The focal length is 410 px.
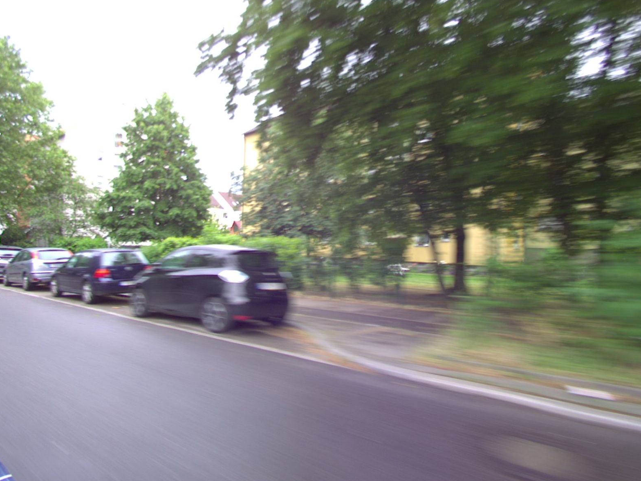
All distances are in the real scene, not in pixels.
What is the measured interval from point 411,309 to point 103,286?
26.9 feet

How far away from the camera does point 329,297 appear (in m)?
14.0

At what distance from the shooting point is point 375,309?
1171 centimetres

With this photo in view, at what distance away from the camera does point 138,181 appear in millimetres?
29806

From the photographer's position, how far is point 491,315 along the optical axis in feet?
34.9

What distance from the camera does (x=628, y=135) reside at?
9.19 metres

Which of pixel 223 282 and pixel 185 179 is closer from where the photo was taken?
pixel 223 282

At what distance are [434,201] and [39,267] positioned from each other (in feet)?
42.9

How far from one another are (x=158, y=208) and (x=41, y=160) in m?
8.66

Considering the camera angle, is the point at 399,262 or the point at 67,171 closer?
the point at 399,262

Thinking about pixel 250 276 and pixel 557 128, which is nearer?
pixel 250 276

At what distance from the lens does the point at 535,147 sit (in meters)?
9.28

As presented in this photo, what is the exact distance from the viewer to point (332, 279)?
46.2 feet

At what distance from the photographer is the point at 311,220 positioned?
2382cm

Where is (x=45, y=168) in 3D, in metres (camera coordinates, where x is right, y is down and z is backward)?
(-21.03, -5.34, -29.81)

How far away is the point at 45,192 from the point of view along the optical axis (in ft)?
109

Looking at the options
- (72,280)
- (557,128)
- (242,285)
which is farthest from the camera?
(72,280)

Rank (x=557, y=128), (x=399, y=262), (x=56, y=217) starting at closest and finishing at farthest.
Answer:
(x=557, y=128) < (x=399, y=262) < (x=56, y=217)

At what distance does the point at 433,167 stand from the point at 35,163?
29461 mm

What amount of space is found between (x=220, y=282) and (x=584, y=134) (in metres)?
8.77

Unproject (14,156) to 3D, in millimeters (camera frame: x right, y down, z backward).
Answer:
(-23920, -6421, -30329)

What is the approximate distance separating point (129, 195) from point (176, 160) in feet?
15.0

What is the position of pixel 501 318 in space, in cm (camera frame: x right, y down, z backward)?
(435, 182, -1016)
